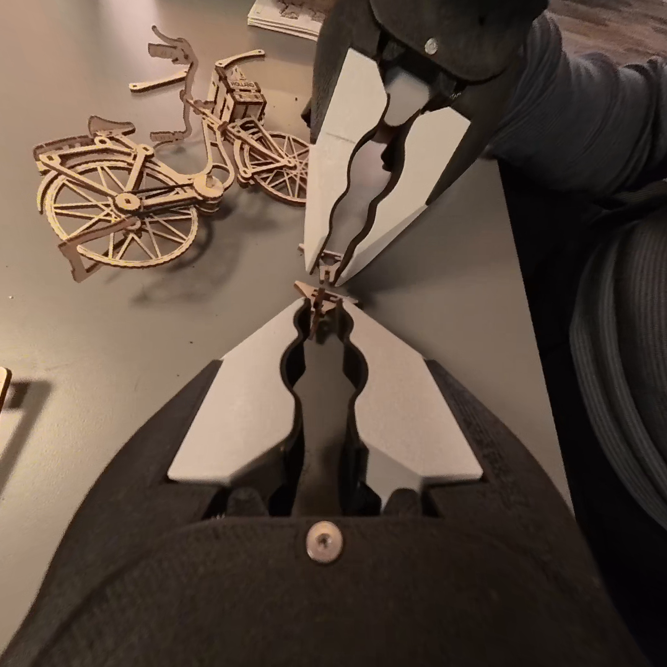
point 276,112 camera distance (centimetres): 26.8
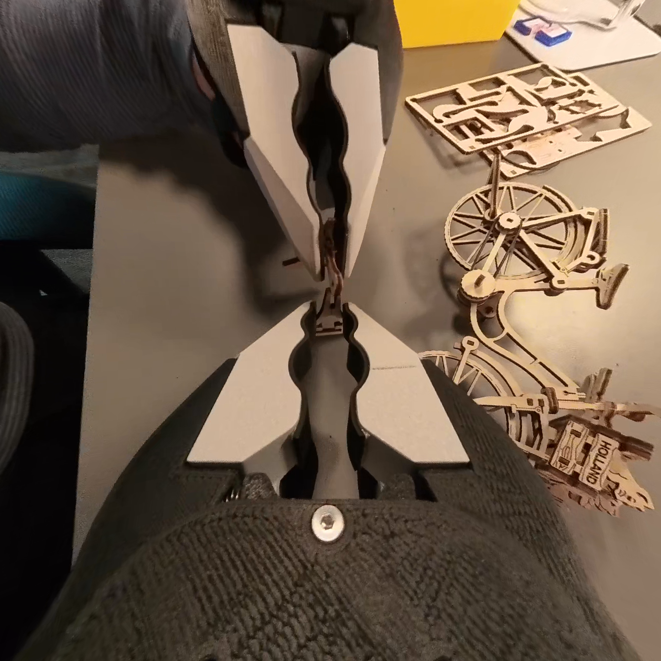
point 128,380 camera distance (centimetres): 14.9
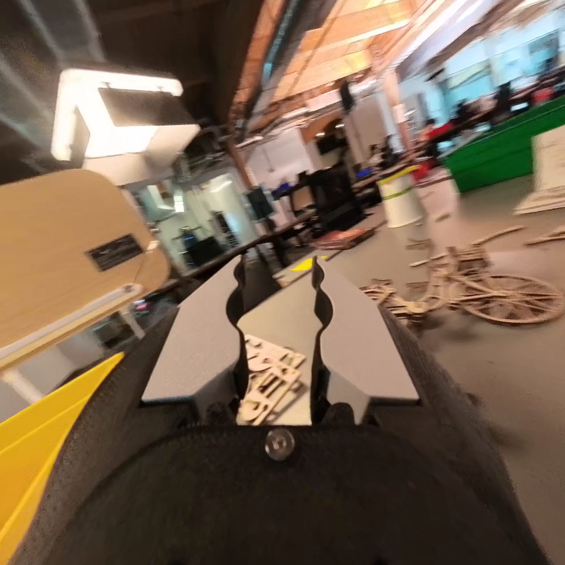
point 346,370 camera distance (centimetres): 7.0
